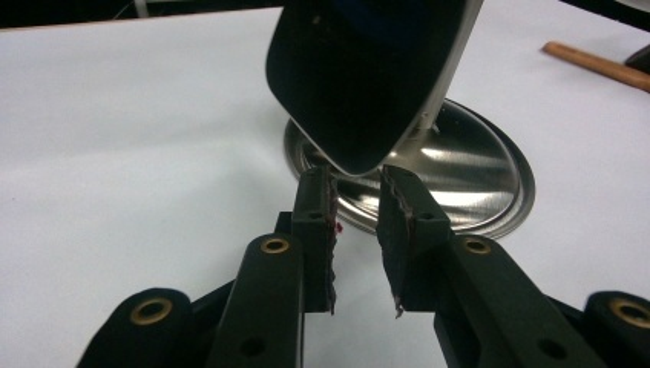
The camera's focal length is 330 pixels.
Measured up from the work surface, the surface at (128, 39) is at 0 cm.
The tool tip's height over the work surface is 5 cm.
